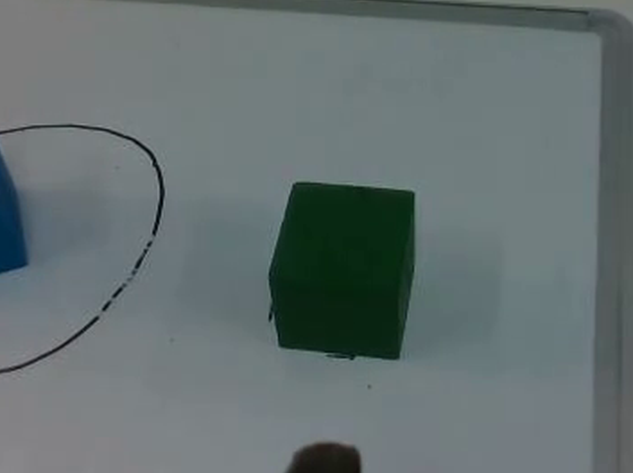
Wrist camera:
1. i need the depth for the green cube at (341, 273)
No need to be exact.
Approximately 39 cm
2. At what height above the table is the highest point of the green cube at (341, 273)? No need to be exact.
Approximately 5 cm
